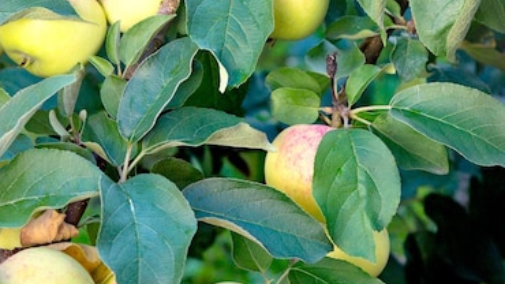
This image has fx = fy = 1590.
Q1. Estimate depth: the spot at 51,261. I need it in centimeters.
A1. 84.5 centimeters

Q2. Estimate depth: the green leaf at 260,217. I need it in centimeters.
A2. 88.5 centimeters

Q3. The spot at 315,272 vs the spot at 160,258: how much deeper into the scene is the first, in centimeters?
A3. 12.6 centimeters

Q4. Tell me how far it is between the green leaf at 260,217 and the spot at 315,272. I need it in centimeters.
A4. 6.9 centimeters

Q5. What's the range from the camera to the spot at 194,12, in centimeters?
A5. 88.0 centimeters

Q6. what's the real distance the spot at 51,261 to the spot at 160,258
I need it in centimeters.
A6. 6.8 centimeters

